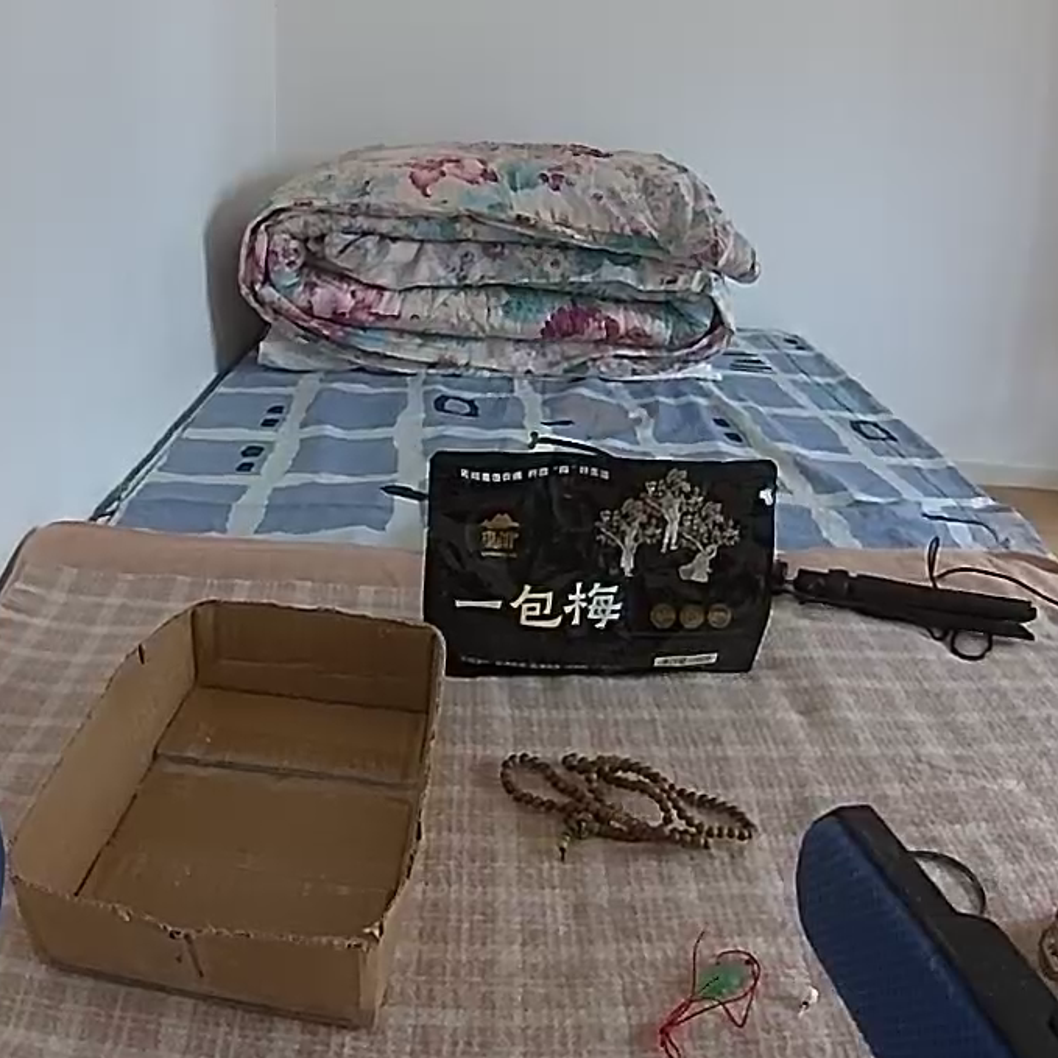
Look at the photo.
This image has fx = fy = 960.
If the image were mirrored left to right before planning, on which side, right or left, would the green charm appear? left
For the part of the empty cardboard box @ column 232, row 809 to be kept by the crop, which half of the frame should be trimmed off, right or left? right
